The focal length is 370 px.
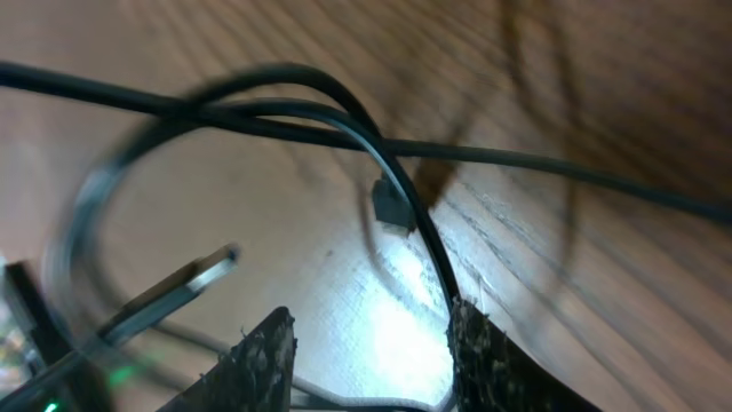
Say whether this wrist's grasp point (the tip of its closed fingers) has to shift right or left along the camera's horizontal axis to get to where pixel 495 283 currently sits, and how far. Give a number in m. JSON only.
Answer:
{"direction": "right", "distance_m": 0.052}

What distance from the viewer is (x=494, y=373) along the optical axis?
63 mm

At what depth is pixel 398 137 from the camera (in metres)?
0.15

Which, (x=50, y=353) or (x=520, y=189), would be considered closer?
(x=520, y=189)

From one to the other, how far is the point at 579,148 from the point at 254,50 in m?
0.16

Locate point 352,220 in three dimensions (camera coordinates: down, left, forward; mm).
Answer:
(8, 5, 176)

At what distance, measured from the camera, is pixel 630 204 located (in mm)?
116

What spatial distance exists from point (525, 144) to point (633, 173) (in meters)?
0.03

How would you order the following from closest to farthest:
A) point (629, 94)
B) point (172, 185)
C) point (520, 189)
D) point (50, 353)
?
1. point (629, 94)
2. point (520, 189)
3. point (172, 185)
4. point (50, 353)

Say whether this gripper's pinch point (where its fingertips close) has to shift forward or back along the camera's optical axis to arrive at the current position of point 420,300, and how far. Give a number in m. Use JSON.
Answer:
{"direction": "forward", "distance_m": 0.069}

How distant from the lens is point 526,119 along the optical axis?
12.8 centimetres

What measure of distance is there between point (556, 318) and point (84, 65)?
365 millimetres

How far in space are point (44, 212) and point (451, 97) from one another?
0.46 meters

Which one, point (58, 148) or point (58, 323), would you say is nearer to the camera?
point (58, 148)

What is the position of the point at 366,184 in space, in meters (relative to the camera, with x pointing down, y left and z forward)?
(-0.009, -0.002, 0.168)

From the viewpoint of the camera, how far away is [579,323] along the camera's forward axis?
5.12 inches

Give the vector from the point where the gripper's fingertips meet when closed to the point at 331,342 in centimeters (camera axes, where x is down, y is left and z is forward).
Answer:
(3.9, 1.7, 10.3)

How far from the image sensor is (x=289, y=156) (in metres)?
0.19

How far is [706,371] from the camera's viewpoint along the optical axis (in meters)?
0.11

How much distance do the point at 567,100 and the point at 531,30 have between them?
0.086 ft

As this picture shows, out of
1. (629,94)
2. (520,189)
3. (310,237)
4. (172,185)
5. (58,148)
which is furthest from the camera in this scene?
(58,148)

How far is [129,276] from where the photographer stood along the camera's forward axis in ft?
1.03

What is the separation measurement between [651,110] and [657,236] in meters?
0.04

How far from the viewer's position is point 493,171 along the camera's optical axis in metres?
0.14

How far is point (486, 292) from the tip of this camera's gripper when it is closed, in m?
0.07

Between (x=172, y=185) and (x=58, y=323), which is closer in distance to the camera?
(x=172, y=185)

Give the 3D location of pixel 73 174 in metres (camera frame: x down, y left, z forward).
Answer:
(-0.028, 0.267, 0.340)
